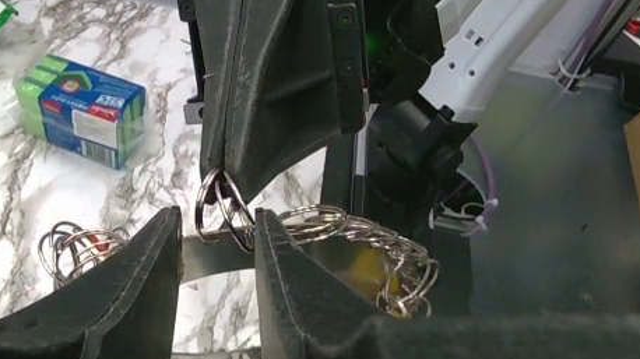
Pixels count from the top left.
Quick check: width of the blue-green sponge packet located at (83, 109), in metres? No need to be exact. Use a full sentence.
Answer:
The real-world width of the blue-green sponge packet located at (83, 109) is close to 0.09 m.
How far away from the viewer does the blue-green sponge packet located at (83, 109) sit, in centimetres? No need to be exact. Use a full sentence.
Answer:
In camera coordinates, the blue-green sponge packet located at (83, 109) has a depth of 55 cm.
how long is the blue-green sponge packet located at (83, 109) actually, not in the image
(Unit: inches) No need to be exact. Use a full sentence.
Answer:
In the real world, the longest dimension of the blue-green sponge packet located at (83, 109) is about 6 in.
